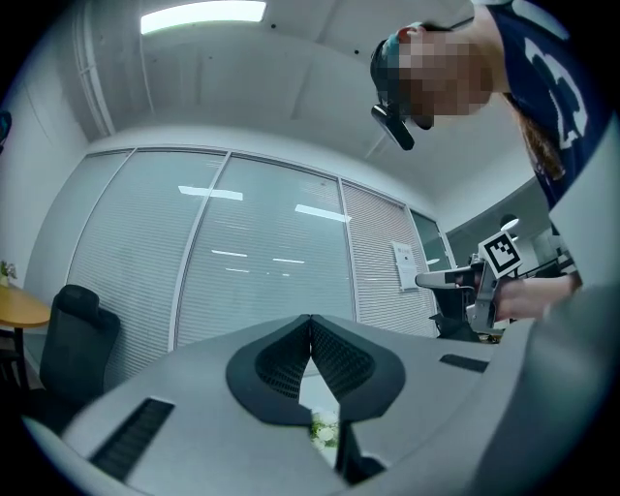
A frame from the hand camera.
How far does pixel (308, 159) lie from the point of view of this shot?
around 143 cm

Are the camera and pixel (235, 147) more than 200 cm apart? Reply YES or NO.
NO

In three-dimensional space, how far apart are pixel (361, 139) and pixel (237, 130)?
around 193 cm

Estimate the distance from the camera to pixel (216, 211).
around 87 cm

Any idea how far pixel (216, 211) is from pixel (308, 159)?
around 108 cm

Depth reading at pixel (183, 301)?
around 62 cm

